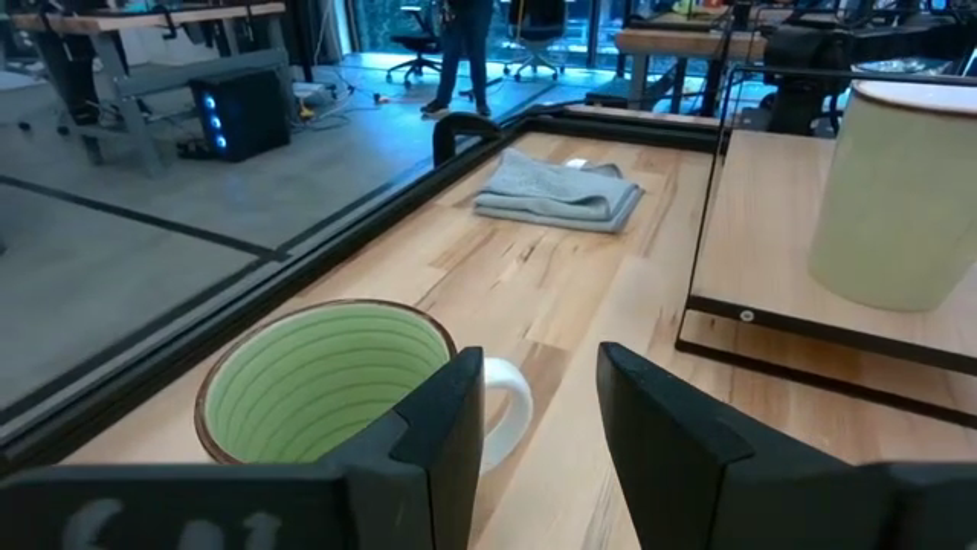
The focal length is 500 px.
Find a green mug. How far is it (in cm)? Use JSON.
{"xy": [316, 373], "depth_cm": 20.8}
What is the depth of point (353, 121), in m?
3.982
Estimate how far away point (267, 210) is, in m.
2.590
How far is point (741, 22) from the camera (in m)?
1.863
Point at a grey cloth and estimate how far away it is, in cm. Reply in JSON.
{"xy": [544, 193], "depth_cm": 52.1}
